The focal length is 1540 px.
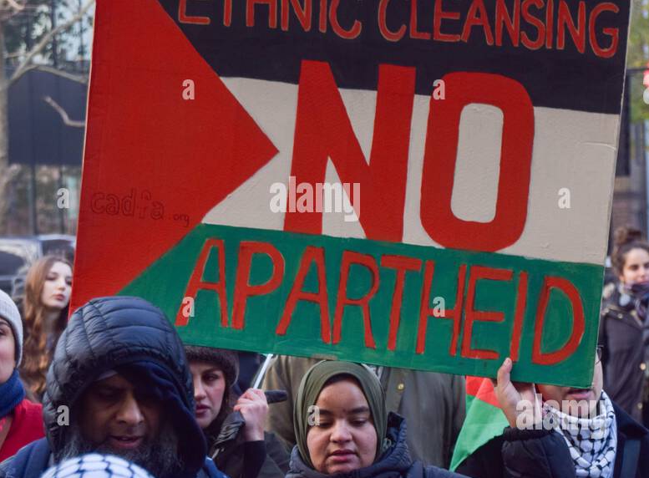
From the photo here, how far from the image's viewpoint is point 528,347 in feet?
13.9

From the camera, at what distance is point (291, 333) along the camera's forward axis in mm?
4320

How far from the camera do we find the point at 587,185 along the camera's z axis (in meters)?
4.28

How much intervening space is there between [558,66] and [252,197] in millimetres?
936

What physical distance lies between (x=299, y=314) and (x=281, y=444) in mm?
970

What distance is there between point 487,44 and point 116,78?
104cm

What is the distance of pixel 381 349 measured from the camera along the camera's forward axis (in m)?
4.27

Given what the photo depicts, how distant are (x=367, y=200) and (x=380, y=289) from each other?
256mm

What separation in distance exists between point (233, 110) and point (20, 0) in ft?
53.1

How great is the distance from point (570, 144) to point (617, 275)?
210 inches

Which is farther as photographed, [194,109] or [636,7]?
[636,7]

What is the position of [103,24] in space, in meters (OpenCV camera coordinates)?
(-0.62, -0.60, 4.30)

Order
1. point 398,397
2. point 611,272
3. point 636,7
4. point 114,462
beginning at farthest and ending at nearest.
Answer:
1. point 636,7
2. point 611,272
3. point 398,397
4. point 114,462

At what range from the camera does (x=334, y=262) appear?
4.33 metres

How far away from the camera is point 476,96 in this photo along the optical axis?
4.33m

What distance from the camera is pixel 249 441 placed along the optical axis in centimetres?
480

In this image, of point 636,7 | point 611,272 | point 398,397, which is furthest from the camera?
point 636,7

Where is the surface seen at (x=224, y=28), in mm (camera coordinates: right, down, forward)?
(-285, -597, 4369)

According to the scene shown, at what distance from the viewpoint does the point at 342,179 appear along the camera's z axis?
172 inches

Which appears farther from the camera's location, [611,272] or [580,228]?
[611,272]

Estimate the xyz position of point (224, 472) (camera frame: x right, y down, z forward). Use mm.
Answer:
(-313, 728, 4795)

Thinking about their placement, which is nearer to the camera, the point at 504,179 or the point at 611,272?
the point at 504,179

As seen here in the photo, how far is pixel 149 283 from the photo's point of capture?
428 centimetres
